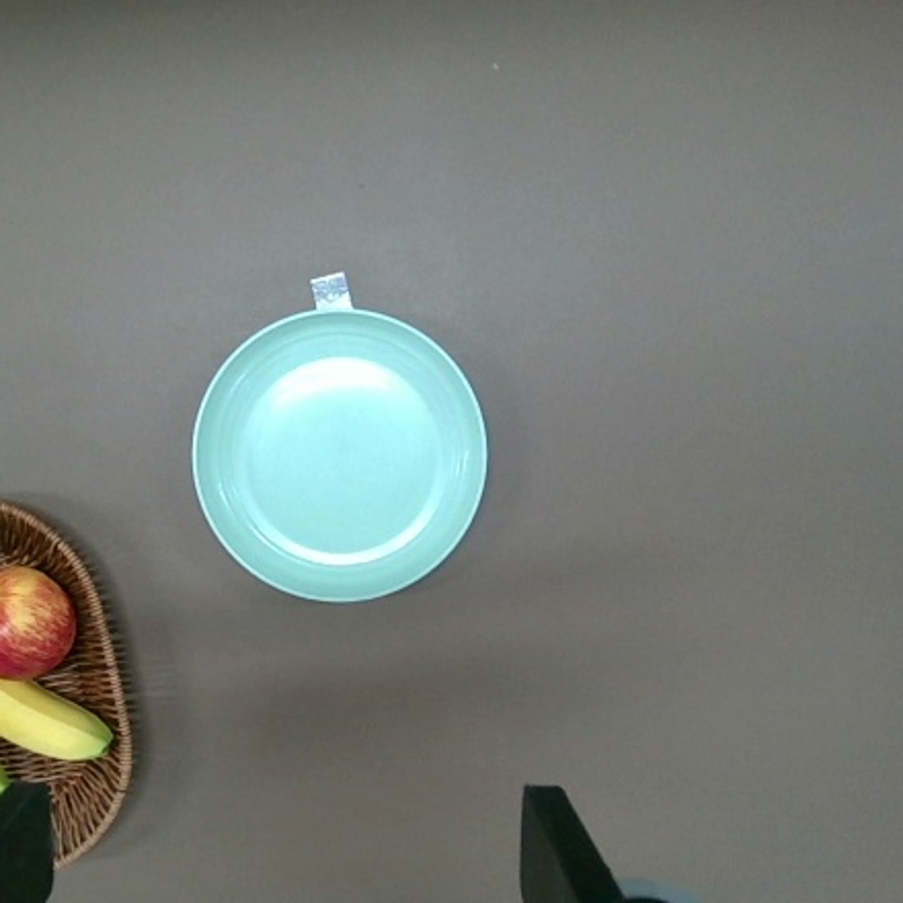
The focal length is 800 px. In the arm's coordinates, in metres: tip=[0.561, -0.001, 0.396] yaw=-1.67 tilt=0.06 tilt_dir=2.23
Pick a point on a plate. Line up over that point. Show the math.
Plate: at (337, 454)
Where the gripper would land: (348, 518)
Gap right in the image ≈ -0.006 m
Gap up in the image ≈ 0.045 m
Image right, in the arm's axes = (cos(yaw), sin(yaw)) = (cos(-1.67), sin(-1.67)) = (-0.099, -0.995)
Image up, in the arm's axes = (-sin(yaw), cos(yaw)) = (0.995, -0.099)
Move = gap right · image right + gap up · image up = -0.006 · (-0.099, -0.995) + 0.045 · (0.995, -0.099) = (0.045, 0.002) m
New position = tip + move = (0.561, -0.001) + (0.045, 0.002) = (0.606, 0.001) m
Length of the move = √(0.045² + 0.002²) = 0.045 m
Already lined up (within 0.02 m)? 0.045 ≥ 0.02, so no
